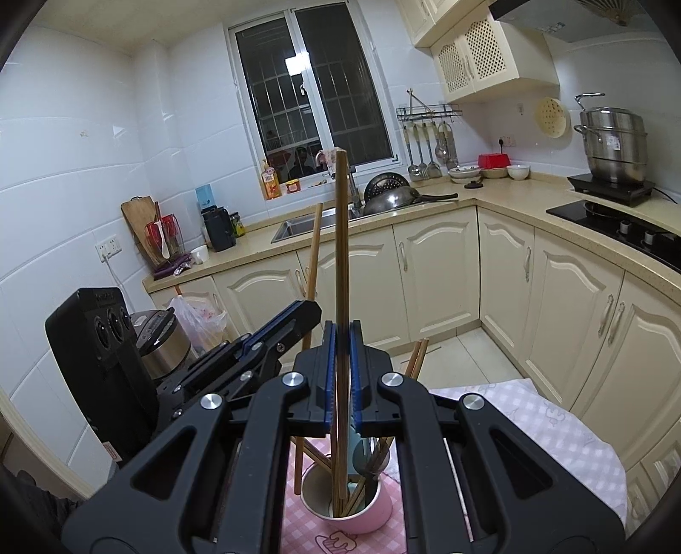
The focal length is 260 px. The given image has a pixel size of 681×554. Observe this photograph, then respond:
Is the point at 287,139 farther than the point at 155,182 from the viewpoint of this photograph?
Yes

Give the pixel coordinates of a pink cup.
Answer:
[361,513]

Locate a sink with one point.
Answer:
(297, 223)

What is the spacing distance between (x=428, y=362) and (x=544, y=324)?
686 millimetres

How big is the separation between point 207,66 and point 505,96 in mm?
1909

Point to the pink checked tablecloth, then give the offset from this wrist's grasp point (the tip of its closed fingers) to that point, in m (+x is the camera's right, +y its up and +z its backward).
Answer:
(527, 421), offset (0.264, -0.192, -0.126)

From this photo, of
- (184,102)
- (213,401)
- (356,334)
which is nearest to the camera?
(213,401)

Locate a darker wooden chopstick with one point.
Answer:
(342,255)

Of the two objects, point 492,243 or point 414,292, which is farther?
point 414,292

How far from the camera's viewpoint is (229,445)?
6.1 centimetres

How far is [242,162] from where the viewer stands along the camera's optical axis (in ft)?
4.882

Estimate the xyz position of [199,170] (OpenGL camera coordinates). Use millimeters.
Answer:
(-919, 591, -1437)

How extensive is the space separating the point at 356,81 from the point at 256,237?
1210mm

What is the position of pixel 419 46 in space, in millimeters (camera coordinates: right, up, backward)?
(512, 1445, -1260)

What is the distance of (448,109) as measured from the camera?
4.753 ft

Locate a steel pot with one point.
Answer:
[613,142]

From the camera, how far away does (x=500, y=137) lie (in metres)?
1.418

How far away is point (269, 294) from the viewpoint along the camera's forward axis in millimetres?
1192

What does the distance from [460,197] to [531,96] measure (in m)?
0.802

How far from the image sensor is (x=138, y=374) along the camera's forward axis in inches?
4.33

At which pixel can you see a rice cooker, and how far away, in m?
(158, 340), 0.689 m

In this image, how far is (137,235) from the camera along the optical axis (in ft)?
3.457

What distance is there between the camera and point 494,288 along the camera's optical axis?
1.134 metres
